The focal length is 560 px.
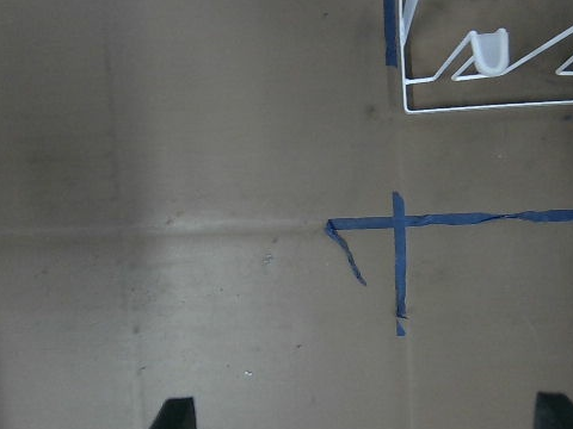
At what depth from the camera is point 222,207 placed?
19.85 inches

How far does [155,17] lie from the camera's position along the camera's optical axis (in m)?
0.500

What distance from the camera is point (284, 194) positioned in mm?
495

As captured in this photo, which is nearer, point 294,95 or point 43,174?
point 294,95

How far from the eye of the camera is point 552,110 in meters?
0.457

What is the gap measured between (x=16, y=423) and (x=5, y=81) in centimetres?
32.4

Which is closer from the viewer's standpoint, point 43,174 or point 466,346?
point 466,346

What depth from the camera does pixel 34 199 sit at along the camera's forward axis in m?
0.529

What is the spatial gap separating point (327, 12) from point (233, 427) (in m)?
0.383

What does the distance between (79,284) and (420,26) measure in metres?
0.385

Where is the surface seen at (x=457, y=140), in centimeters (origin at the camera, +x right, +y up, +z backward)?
(14.7, 6.4, -47.0)

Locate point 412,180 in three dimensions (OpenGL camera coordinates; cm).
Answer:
(11.0, 3.0, -47.8)

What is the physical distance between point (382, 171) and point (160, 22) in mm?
238

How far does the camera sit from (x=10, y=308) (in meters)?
0.540

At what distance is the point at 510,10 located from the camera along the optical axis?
45.5cm

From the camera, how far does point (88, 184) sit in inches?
20.47

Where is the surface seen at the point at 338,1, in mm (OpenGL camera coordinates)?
(45, 184, -476)

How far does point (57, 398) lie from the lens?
0.540 m

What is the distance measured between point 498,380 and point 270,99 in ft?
1.048

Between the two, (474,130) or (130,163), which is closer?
(474,130)

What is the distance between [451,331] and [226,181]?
0.241m
